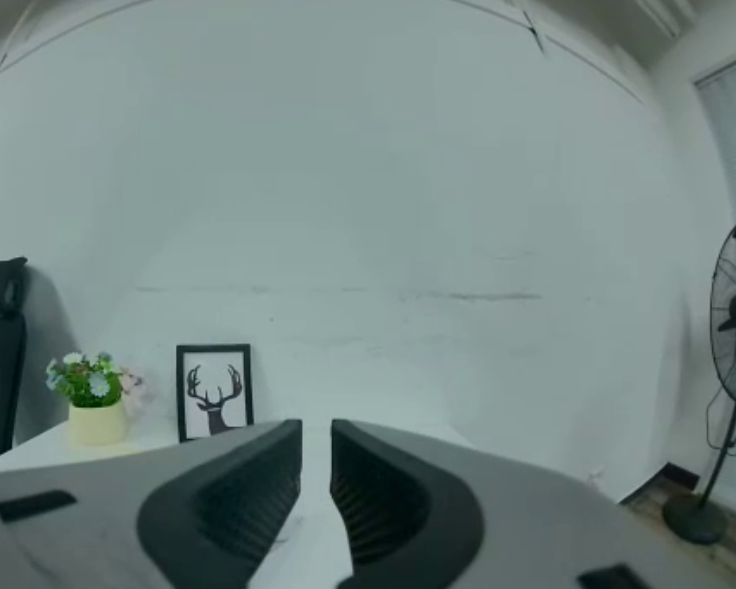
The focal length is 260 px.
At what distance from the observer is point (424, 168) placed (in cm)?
60.6

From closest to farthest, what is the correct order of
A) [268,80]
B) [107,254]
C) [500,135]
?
[107,254], [268,80], [500,135]

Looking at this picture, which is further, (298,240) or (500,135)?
(500,135)

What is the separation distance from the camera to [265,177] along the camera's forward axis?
520 mm

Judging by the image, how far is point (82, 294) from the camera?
40.7 centimetres

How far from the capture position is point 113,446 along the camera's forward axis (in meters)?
0.301

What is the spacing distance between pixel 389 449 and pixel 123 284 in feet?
2.219

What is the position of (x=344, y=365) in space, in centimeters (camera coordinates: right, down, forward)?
(-4.8, 15.5, 55.8)

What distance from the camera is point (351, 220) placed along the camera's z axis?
564 millimetres

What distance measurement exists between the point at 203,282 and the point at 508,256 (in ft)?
2.435

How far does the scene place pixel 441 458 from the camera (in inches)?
3.02

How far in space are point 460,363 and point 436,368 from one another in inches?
2.55

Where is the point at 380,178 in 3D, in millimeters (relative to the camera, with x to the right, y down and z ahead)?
(37, -266, 581)

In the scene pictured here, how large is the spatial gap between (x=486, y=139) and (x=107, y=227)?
3.343 feet

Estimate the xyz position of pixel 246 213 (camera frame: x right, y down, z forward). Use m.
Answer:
(-0.260, -0.180, 0.510)

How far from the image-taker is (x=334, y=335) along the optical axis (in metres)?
0.554

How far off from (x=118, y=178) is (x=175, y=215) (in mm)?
215

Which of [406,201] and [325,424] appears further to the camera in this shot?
[406,201]

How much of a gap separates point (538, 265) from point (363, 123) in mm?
586

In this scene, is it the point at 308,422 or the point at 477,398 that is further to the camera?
the point at 477,398

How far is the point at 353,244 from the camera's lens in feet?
1.851

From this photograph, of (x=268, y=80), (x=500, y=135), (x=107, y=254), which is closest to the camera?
(x=107, y=254)

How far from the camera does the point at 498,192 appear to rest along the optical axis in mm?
655
